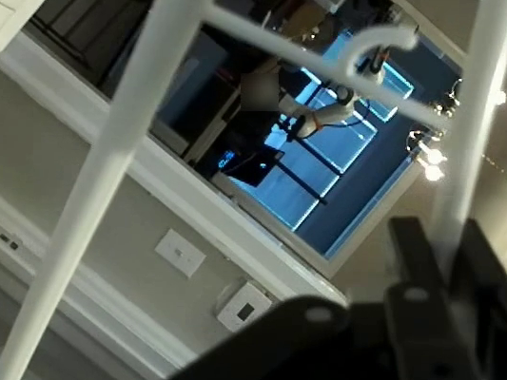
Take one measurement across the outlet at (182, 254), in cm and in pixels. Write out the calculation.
Physical size ≈ 11.4 cm
Edges: (162, 238), (198, 267)
Apparent size = √((198 - 162)² + (267 - 238)²) = 46 px
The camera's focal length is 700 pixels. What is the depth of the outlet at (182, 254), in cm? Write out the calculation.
Depth = focal length × physical size / apparent size = 700 × 11.4 / 46 = 173.5 cm
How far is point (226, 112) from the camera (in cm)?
378.0
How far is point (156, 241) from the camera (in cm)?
171.2
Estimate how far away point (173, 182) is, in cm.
169.3
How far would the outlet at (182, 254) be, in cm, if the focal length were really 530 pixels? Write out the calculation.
Depth = focal length × physical size / apparent size = 530 × 11.4 / 46 = 131.3 cm
